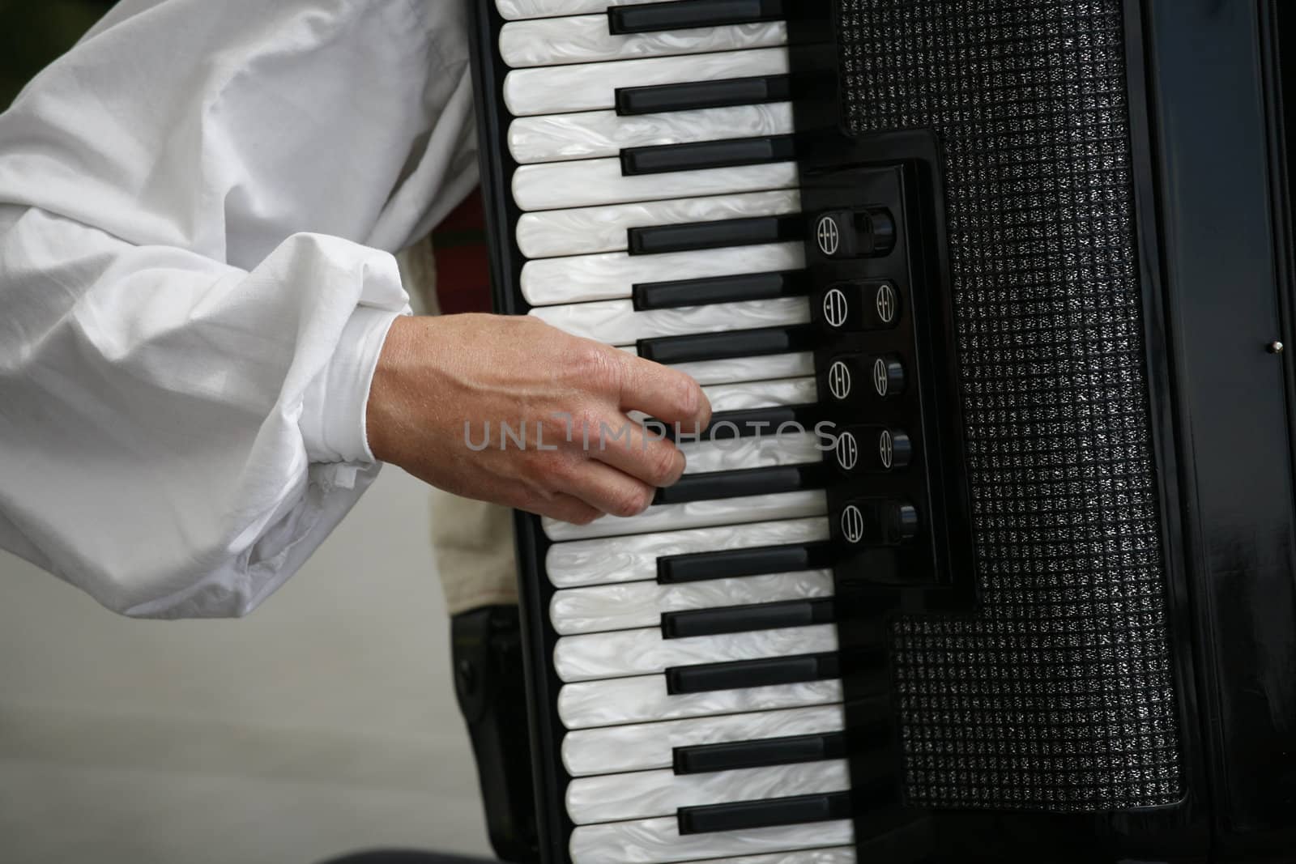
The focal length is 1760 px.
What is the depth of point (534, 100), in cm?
76.0
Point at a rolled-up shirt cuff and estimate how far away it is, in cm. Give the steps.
Position in the image: (345, 391)
Edge pixels: (323, 461), (371, 307)
Size in pixels = sqrt((371 - 323)**2 + (461 - 307)**2) = 161 px
True size ~ 6.9 cm
Depth = focal length * true size / size in pixels = 1760 * 6.9 / 161 = 75.4 cm
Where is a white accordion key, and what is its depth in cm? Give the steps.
Position in the image: (621, 47)
Edge pixels: (499, 44), (787, 36)
Size in pixels = sqrt((787 - 499)**2 + (44 - 36)**2) = 288 px
True size ~ 12.4 cm
Depth = focal length * true size / size in pixels = 1760 * 12.4 / 288 = 75.8 cm
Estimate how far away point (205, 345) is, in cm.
74.5
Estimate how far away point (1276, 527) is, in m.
0.722
